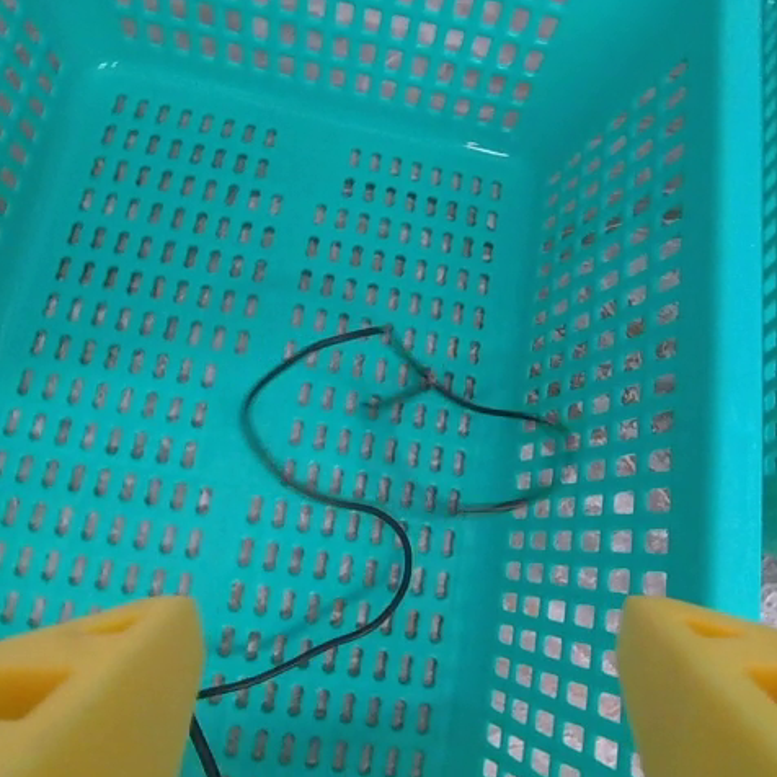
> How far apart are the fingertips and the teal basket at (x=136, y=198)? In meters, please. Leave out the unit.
0.222
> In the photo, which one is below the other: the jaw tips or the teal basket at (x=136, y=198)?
the jaw tips
